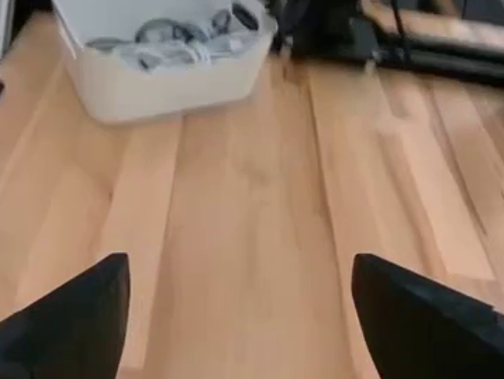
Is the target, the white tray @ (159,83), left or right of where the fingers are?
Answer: Left.
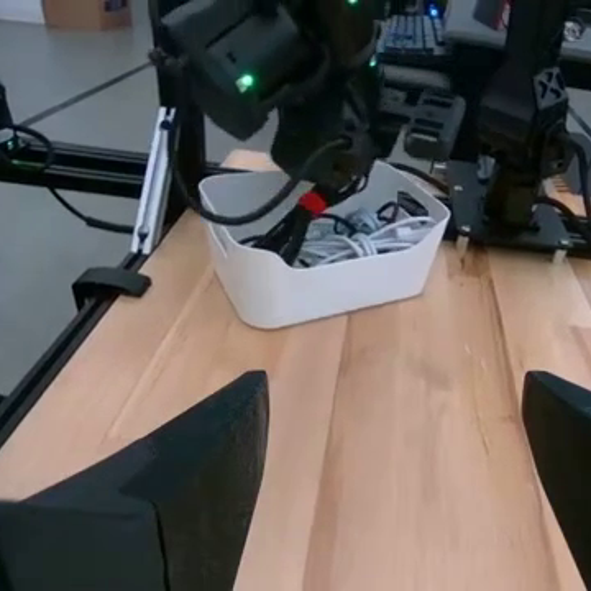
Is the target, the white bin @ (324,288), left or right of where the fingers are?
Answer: Left.
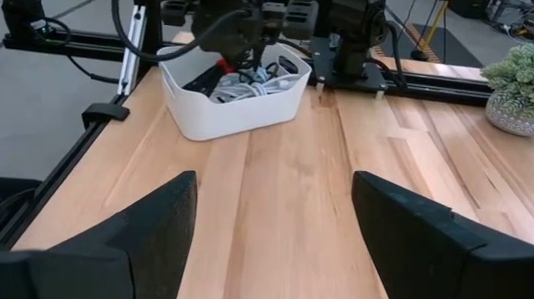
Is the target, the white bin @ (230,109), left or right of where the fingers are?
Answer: Left.
